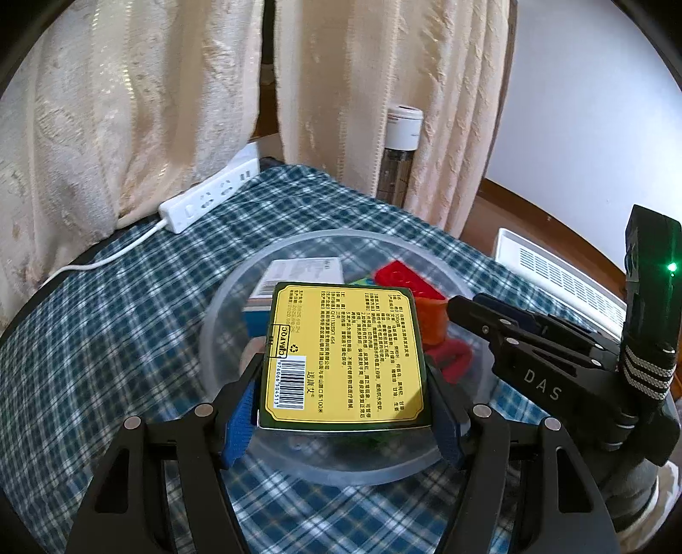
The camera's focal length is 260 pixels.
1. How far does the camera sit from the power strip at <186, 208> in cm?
30.8 cm.
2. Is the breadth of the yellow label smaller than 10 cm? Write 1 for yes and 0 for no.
1
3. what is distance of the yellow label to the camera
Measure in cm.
9.9 cm.
